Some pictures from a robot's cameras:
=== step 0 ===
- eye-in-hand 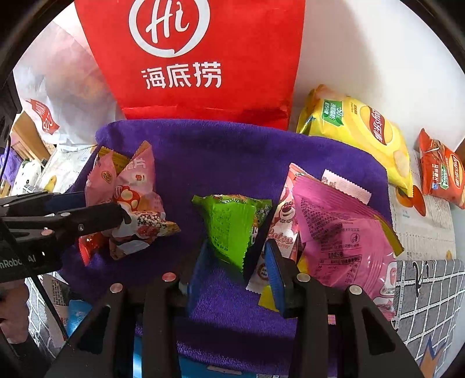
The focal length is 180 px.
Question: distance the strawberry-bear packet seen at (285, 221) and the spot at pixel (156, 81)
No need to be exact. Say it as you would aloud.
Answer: Nineteen centimetres.

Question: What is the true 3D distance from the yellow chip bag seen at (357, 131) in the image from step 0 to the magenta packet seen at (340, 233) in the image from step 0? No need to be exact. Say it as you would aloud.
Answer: Fifteen centimetres.

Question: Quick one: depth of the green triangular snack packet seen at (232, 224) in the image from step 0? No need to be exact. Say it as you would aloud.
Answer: Ten centimetres.

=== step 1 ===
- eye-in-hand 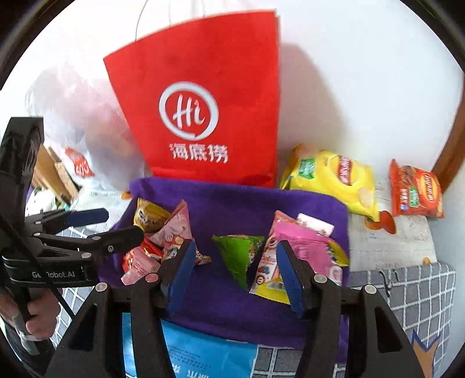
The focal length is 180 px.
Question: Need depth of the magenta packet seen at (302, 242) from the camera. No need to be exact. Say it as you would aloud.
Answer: Eighteen centimetres.

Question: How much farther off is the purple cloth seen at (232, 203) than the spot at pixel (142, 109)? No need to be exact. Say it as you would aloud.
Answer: Seven centimetres.

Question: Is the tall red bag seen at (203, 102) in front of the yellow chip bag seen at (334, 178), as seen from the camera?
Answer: Yes.

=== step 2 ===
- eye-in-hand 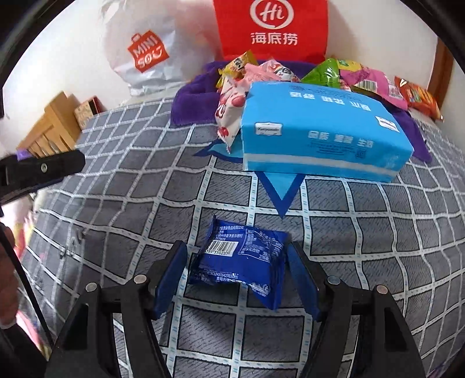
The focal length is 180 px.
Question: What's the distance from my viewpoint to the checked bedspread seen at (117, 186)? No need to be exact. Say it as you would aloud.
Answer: Seventeen centimetres.

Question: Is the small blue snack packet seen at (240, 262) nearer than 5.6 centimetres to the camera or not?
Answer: No.

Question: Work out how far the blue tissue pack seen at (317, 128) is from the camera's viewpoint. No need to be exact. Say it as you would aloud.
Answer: Eleven centimetres.

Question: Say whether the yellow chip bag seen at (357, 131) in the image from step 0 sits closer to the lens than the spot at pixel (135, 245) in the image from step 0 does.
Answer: No.

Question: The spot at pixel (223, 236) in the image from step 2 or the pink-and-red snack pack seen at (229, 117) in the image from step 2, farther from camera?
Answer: The pink-and-red snack pack seen at (229, 117) in the image from step 2.

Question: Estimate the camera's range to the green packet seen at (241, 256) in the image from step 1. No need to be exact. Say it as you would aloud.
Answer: Eighteen centimetres.

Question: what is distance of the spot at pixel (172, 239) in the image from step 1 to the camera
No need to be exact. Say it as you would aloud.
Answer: Twenty-one centimetres.

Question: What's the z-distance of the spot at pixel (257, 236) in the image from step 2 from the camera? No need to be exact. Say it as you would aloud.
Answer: Eleven centimetres.

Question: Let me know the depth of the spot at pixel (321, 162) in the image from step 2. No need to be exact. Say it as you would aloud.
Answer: Fourteen centimetres.

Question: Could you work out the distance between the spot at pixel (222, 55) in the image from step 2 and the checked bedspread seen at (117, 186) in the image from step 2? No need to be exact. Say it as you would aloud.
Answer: Thirty-eight centimetres.

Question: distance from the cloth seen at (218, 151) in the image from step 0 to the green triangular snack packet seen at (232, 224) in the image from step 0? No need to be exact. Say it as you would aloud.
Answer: Eleven centimetres.

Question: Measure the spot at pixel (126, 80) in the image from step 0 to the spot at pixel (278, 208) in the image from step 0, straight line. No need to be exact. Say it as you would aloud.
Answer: Twenty-two centimetres.

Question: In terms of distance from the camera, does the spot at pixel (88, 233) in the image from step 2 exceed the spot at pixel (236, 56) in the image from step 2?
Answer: No.

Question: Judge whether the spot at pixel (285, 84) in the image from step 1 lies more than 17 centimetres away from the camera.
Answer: Yes.

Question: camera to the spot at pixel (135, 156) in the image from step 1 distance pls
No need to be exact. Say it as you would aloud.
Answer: Thirty centimetres.

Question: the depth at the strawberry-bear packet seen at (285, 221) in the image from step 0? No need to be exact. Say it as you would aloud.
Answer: Fourteen centimetres.

